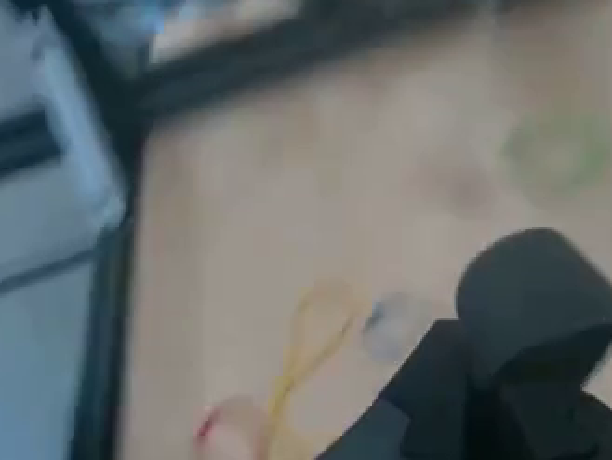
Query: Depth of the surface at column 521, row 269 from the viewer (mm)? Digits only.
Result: 91
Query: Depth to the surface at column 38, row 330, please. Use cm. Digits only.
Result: 39.3
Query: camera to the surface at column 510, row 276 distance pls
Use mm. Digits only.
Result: 91
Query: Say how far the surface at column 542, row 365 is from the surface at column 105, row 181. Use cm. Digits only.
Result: 40.0
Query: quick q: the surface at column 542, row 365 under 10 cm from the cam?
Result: Yes
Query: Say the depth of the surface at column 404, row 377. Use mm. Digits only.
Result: 82
